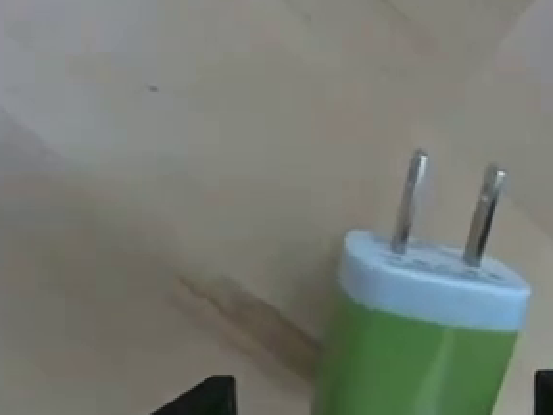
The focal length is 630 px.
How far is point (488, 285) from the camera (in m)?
0.106
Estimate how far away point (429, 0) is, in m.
0.116
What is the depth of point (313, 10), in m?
0.115
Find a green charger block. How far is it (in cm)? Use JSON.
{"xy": [423, 367], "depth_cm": 10.7}
